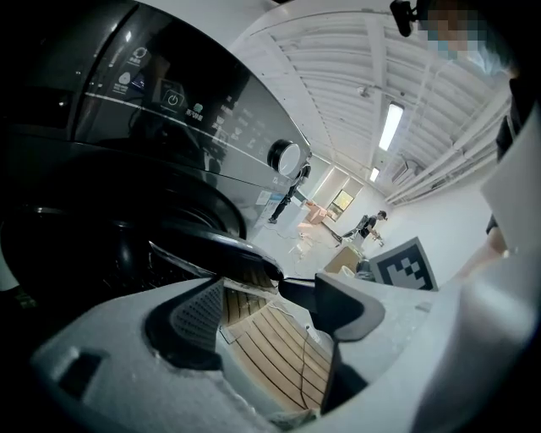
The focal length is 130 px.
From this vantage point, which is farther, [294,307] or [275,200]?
[294,307]

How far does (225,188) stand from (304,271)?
6.943ft

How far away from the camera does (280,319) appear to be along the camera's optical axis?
929mm

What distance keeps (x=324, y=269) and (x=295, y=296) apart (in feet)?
8.393

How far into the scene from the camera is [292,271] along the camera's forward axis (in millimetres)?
1787

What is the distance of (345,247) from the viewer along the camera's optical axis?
6.888ft

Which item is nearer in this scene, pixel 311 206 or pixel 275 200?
pixel 275 200

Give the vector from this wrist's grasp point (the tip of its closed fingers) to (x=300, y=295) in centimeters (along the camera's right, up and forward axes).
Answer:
(2.9, -4.7, 2.8)

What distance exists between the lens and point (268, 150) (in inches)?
7.81

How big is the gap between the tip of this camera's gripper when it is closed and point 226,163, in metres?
0.149

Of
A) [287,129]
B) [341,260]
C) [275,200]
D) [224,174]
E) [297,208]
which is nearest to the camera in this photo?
[224,174]

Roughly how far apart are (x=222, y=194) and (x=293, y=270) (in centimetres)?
192.7

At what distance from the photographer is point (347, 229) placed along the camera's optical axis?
489.0 centimetres

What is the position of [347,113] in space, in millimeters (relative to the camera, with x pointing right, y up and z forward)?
(1713, 2199, 2128)

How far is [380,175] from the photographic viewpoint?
337.3cm

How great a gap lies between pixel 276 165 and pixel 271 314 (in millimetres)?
1197

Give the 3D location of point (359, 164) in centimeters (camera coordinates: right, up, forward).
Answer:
(324.0, 176.9, 390.4)

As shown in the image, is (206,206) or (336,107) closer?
(206,206)

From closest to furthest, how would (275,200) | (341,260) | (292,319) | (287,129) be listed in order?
1. (287,129)
2. (275,200)
3. (292,319)
4. (341,260)

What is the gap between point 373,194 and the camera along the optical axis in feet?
14.329

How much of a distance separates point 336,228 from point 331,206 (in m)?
0.984

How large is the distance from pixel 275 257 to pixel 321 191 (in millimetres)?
4592

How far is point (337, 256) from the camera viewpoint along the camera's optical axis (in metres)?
2.143

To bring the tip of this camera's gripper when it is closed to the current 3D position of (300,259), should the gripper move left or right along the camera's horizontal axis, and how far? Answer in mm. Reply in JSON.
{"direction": "right", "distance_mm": 545}

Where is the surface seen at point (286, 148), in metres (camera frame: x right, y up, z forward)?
(0.029, 0.113, 0.207)

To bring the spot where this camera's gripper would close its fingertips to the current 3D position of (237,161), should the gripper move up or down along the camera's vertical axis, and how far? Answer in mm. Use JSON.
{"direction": "up", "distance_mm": 129}

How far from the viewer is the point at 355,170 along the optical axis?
466.8 centimetres
